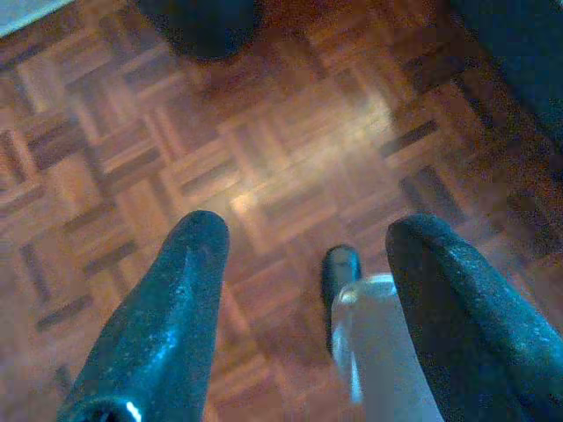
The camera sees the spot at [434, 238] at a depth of 80mm.
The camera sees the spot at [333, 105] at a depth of 678mm.
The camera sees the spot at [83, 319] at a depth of 656mm.
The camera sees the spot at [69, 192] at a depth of 687mm.
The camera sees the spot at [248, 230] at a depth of 660mm.
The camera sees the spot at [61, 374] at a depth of 646mm.
